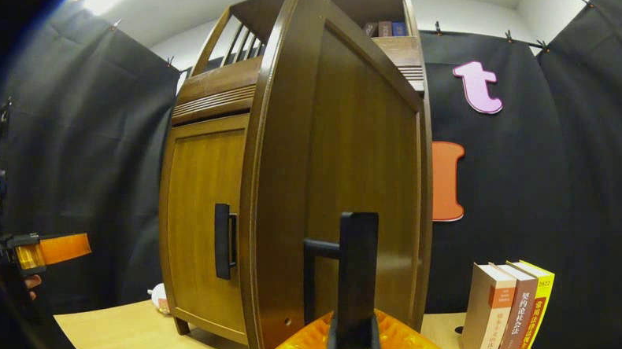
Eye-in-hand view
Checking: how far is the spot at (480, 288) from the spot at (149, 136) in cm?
roughly 143.9cm

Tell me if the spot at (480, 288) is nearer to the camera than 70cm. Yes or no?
yes

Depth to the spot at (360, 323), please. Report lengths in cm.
roughly 10.2cm

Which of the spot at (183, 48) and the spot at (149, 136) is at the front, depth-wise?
the spot at (149, 136)

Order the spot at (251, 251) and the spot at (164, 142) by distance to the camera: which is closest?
the spot at (251, 251)

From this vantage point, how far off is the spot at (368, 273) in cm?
roughly 11.3cm

